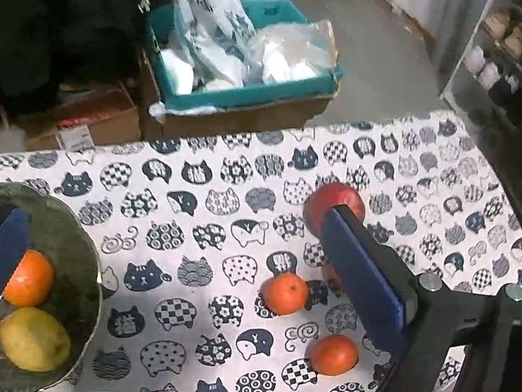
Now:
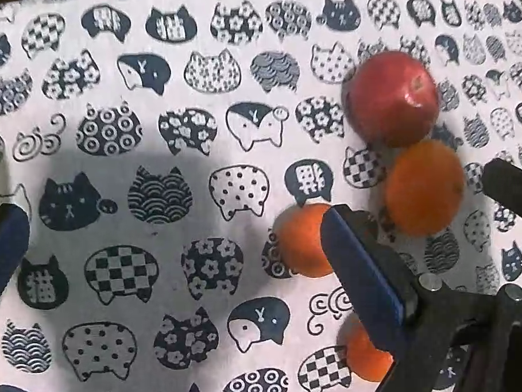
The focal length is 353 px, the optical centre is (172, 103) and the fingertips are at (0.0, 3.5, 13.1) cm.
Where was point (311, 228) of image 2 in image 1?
[283, 288]
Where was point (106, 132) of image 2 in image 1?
[164, 237]
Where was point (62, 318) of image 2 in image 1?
[140, 340]
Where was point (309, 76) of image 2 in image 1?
[282, 201]
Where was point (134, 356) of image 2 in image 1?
[184, 359]
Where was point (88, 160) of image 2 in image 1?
[154, 252]
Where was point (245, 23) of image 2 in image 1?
[242, 170]
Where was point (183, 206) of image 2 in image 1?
[208, 277]
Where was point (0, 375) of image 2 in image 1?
[89, 386]
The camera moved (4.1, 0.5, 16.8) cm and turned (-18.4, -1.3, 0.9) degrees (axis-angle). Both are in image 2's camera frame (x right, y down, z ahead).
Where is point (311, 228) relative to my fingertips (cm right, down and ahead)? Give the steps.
Same point in image 1: (283, 288)
Lens distortion: too large to triangulate
Estimated depth ≈ 17.4 cm
Right of the camera ≈ 7.6 cm
Down from the camera ≈ 6.8 cm
From the fingertips = (right, down, depth) − fingertips = (7.6, 6.8, 17.4) − (0.0, 3.5, 13.1) = (7.6, 3.3, 4.3) cm
Between the fingers? no
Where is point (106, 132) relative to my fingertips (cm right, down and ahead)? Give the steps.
Same point in image 1: (164, 237)
Lens distortion: small
Without the rotation = (164, 237) rotated by (18.4, 1.3, -0.9) degrees = (173, 118)
Disparity in x = 173 − 106 = 67 px
Pixels from centre = 173 − 172 = 1 px
Depth = (focal length × move right − pixels from centre × move ahead) / disparity = (353 × 4.1 − 1 × 16.8) / 67 = (1447.3 − 16.8) / 67 = 1430.5 / 67 = 21.4 cm
Right of the camera = (x − centre x) × depth / focal length = (106 − 172) × 21.4 / 353 = -4.0 cm
Down from the camera = (y − centre y) × depth / focal length = (132 − 103) × 21.4 / 353 = 1.8 cm
From the fingertips = (right, down, depth) − fingertips = (-4.0, 1.8, 21.4) − (0.0, 3.5, 13.1) = (-4.0, -1.7, 8.3) cm
Between the fingers? no
